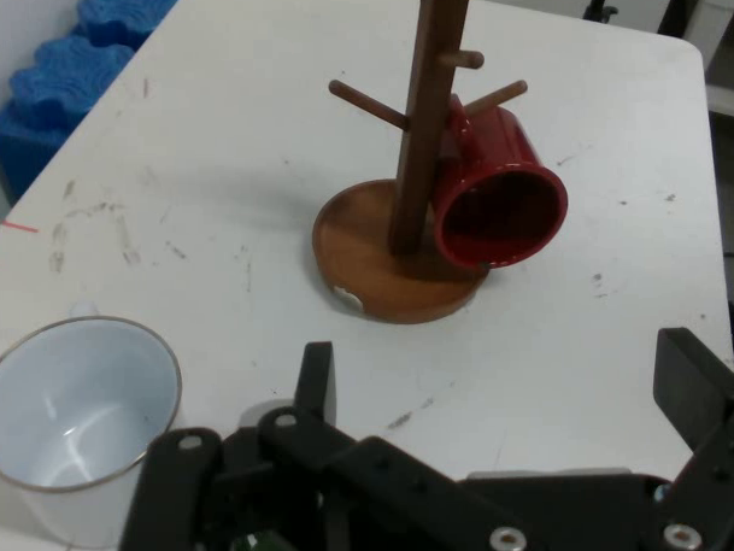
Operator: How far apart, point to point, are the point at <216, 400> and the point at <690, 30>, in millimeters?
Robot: ~1157 mm
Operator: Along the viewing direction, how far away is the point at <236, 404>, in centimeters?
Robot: ~51.3 cm
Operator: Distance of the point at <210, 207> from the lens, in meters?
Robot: ~0.630 m
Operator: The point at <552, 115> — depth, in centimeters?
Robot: ~75.5 cm
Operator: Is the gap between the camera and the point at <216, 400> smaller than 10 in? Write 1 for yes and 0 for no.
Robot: 0
